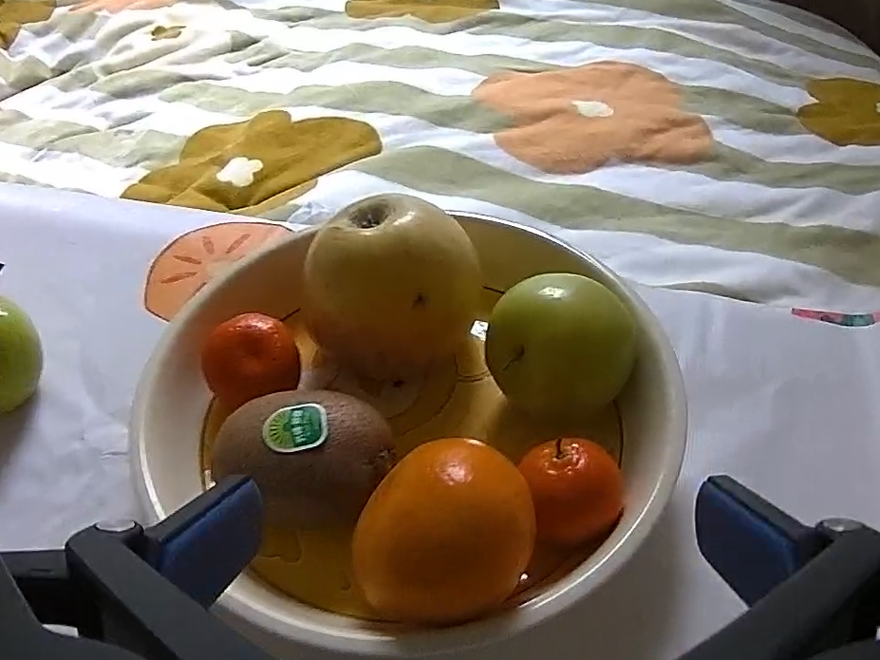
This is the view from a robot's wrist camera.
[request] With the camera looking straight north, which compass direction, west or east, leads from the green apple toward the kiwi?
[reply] West.
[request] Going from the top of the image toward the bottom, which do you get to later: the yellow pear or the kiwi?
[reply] The kiwi.
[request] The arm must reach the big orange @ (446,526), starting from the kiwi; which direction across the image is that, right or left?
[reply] Right.
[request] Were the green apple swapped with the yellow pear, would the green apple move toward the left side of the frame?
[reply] Yes.
